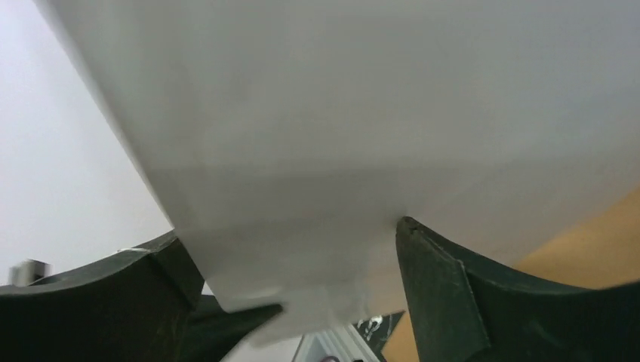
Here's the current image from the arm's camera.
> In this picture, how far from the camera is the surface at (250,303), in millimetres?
178 mm
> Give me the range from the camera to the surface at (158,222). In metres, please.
0.543 m
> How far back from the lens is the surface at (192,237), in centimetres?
11.7 cm
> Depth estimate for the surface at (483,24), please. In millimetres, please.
89 mm
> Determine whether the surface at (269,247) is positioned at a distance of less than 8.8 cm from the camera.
No
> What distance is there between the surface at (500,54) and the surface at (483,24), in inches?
0.5 in
